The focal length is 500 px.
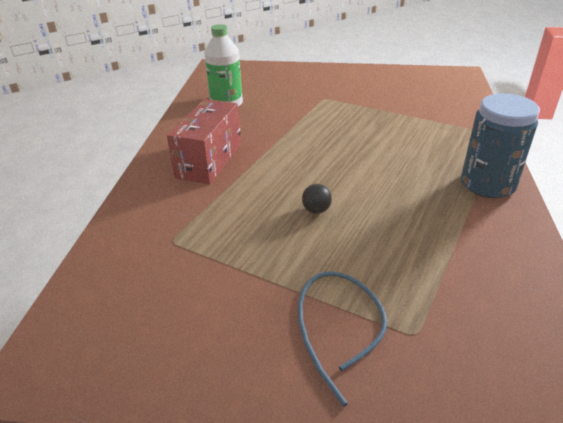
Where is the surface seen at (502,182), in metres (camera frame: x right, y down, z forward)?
(0.316, -0.041, 0.708)

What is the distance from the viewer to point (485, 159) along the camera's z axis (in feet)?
2.29

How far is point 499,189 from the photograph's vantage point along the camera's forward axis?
715 mm

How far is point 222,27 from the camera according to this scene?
0.92 metres

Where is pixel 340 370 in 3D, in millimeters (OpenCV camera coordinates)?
(60, 162, 507)

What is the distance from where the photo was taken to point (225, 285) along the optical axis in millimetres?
607

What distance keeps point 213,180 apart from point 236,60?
0.28 meters

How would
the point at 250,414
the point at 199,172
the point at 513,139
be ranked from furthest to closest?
the point at 199,172
the point at 513,139
the point at 250,414

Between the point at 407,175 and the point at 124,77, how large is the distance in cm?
225.7

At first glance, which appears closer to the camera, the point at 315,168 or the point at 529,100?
the point at 529,100

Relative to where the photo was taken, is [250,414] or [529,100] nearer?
[250,414]

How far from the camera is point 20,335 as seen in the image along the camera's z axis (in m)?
0.55

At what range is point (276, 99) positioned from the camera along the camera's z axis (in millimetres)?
1017

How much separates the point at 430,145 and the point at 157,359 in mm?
576

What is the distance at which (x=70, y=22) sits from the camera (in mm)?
2511

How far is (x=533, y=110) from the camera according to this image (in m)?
0.66

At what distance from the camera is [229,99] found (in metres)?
0.97

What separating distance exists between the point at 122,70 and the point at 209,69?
2.01m

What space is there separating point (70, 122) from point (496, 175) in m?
2.05

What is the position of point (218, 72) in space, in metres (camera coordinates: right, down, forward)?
(-0.119, -0.263, 0.939)

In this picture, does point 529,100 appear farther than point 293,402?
Yes

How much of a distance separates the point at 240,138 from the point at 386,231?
324 millimetres

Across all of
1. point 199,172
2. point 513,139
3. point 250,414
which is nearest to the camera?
point 250,414
